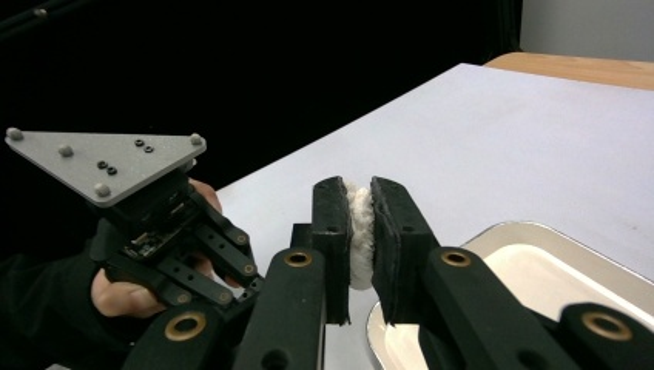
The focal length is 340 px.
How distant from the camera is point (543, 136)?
0.34 meters

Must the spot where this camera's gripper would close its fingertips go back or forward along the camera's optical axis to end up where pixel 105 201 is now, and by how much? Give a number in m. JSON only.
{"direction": "forward", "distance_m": 0.051}

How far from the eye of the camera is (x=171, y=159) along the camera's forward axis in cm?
18.3

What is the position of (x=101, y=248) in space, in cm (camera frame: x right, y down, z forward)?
(-13.8, 4.0, 20.4)

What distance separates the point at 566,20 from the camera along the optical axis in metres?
0.90

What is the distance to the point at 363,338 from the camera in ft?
0.79

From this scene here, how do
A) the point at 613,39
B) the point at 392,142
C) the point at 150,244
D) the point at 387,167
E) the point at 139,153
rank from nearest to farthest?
the point at 139,153, the point at 150,244, the point at 387,167, the point at 392,142, the point at 613,39

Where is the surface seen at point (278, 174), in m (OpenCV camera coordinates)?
(-0.071, -0.014, 0.496)

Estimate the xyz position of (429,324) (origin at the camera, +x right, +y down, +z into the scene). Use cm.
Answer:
(2.3, 3.1, 7.3)

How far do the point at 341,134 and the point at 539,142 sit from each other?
269mm

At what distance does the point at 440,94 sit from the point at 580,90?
176 millimetres

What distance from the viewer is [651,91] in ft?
1.10

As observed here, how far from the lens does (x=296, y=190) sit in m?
0.44

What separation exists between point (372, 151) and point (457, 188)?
14.3cm

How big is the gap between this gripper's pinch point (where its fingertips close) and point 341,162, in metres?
0.34

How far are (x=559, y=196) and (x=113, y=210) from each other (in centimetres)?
32.4

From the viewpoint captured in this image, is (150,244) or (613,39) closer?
(150,244)

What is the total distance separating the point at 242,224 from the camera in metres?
0.42

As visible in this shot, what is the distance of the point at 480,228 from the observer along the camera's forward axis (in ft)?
0.92

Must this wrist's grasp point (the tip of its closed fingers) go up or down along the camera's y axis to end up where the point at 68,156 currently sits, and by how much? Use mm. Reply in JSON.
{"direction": "up", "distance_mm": 21}

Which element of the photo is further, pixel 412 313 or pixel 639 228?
pixel 639 228

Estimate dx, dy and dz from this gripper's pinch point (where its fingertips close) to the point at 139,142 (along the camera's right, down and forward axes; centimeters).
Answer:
(-11.2, -3.0, 7.2)

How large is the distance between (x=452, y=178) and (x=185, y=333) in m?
0.33

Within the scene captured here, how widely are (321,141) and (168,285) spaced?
368 mm

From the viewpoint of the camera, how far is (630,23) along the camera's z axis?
0.77 metres

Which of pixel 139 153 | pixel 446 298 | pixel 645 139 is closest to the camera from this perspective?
pixel 446 298
